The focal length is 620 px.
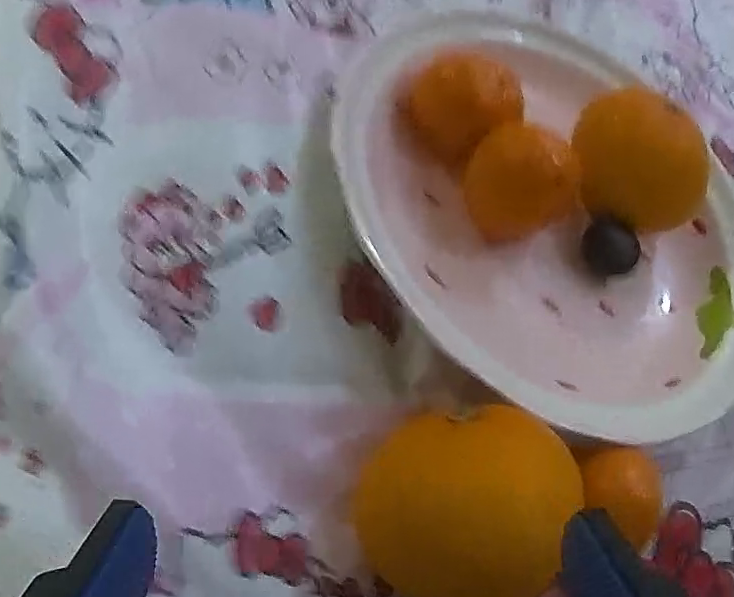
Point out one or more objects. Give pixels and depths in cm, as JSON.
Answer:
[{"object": "big orange", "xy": [468, 508], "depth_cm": 14.2}]

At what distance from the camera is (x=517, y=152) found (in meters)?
0.204

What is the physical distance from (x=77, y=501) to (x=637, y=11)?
1.239ft

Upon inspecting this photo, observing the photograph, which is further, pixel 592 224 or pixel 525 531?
pixel 592 224

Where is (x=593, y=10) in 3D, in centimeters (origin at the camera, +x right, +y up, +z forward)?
(12.8, 16.6, 30.7)

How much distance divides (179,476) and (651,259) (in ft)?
0.692

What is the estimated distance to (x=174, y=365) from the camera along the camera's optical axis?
0.171 meters

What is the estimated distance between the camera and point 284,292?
0.617 ft

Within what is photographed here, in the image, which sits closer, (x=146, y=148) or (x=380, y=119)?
(x=146, y=148)

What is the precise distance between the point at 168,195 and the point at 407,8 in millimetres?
142

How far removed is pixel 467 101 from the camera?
0.216 m

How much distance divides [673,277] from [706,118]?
0.372 feet

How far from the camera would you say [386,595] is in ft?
0.546

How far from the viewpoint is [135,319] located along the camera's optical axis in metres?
0.170

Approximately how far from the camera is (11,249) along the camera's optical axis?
0.493 ft

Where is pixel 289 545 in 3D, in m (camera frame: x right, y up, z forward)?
(-0.022, -0.069, 0.163)

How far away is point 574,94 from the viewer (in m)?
0.270

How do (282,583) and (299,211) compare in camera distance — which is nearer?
(282,583)
